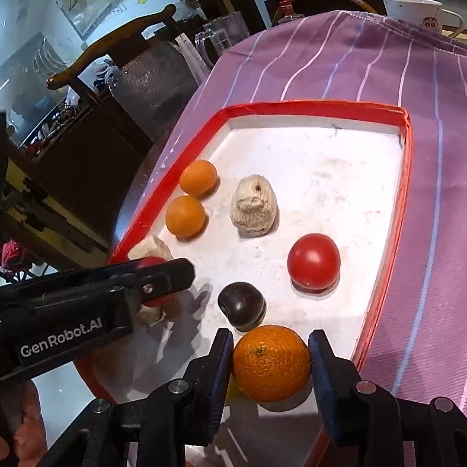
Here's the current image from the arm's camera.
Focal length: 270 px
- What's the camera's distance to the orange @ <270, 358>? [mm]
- 105 mm, roughly.
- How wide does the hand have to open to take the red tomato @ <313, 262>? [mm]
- About 30 mm, judging by the image.
